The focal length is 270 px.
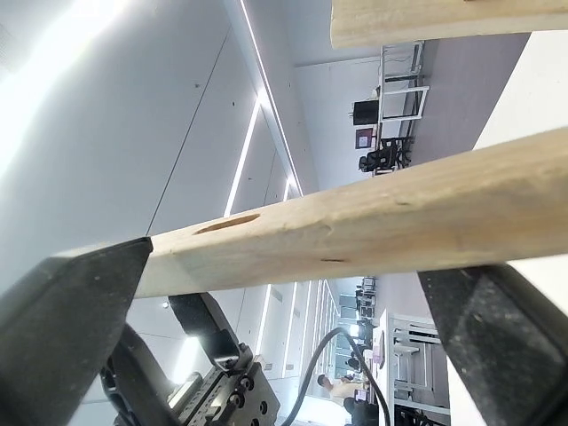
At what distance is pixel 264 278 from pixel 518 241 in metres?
0.07

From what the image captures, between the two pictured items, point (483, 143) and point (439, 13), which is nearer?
point (439, 13)

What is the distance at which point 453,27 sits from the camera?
18.7 cm

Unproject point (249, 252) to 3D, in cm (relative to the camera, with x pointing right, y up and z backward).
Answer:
(-1.1, -0.8, -9.1)

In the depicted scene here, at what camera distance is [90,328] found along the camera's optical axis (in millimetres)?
64

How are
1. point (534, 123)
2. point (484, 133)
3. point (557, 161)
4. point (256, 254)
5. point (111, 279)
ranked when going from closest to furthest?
1. point (557, 161)
2. point (111, 279)
3. point (256, 254)
4. point (534, 123)
5. point (484, 133)

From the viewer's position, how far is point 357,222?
6.5 cm

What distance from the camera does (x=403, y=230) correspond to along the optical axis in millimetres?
60

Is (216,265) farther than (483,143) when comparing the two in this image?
No

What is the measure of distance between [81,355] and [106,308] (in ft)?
0.04

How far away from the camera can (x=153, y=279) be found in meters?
0.12

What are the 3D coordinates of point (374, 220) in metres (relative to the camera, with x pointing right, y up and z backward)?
(0.021, 0.002, -0.062)

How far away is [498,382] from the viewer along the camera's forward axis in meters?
0.06

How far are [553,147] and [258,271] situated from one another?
8.0 centimetres

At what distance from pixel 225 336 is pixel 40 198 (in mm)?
1965

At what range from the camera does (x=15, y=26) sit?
1.36 meters

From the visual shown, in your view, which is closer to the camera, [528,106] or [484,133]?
[528,106]

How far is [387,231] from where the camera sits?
0.06 m

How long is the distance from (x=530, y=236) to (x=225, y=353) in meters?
0.18

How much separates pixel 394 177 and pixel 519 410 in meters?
0.06

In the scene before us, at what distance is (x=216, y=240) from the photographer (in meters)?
0.10

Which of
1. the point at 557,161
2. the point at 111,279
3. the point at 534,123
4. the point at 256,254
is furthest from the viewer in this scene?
the point at 534,123

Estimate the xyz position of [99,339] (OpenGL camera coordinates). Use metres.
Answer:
(-0.045, -0.027, -0.066)
